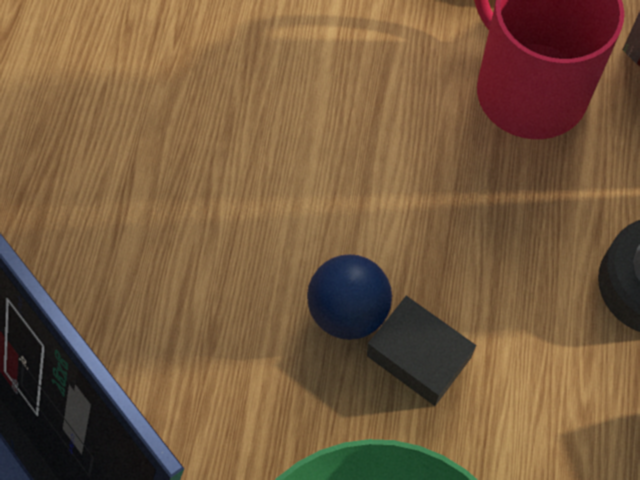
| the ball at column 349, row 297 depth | 63.8 centimeters. |
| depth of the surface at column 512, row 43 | 65.8 centimeters. |
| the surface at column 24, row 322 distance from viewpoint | 51.2 centimeters. |
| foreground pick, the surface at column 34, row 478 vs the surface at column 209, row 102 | The surface at column 34, row 478. |
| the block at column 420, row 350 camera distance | 65.0 centimeters. |
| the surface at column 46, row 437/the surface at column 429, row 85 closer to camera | The surface at column 46, row 437. |
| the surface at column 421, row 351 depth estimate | 64.9 centimeters. |
